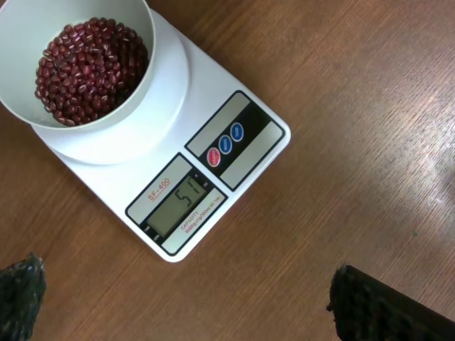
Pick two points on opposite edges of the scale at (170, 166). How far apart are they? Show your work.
Physical size ≈ 15.0 cm
Opposite edges: (101, 199), (224, 70)
Size in pixels = √((224 − 101)² + (199 − 70)²) = 178 px
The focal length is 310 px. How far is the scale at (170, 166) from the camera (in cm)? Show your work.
Depth = focal length × physical size ÷ size in pixels = 310 × 15.0 ÷ 178 = 26.1 cm
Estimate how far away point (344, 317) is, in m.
0.092
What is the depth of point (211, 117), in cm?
25.8
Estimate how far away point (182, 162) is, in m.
0.256
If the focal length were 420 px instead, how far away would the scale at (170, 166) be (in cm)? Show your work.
Depth = focal length × physical size ÷ size in pixels = 420 × 15.0 ÷ 178 = 35.4 cm
